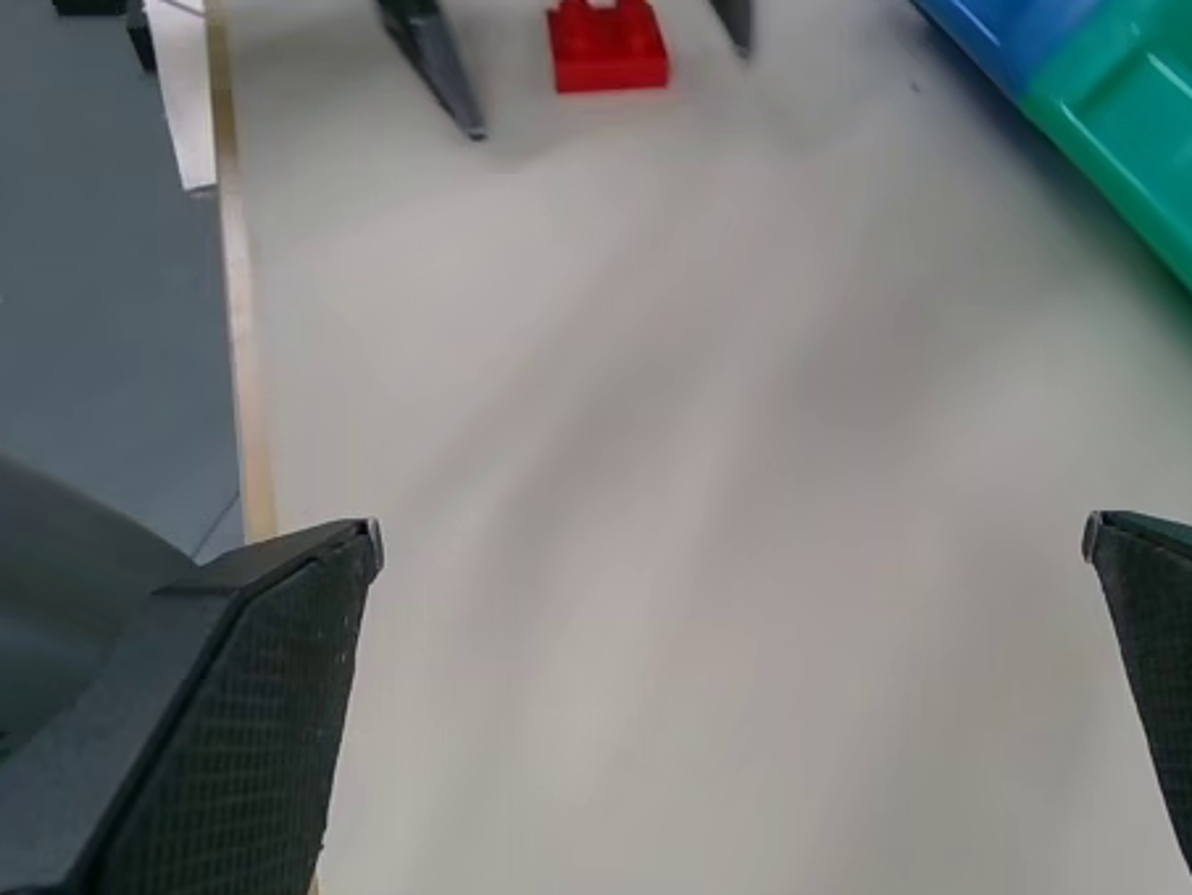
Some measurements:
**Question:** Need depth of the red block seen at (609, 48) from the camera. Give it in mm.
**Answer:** 287

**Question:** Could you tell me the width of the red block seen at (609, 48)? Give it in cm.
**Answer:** 3

